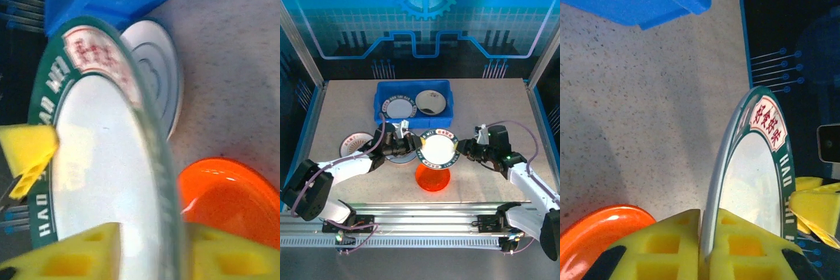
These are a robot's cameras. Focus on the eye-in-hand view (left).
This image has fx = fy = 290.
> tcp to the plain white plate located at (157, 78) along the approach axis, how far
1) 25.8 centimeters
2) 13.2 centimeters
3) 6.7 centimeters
1
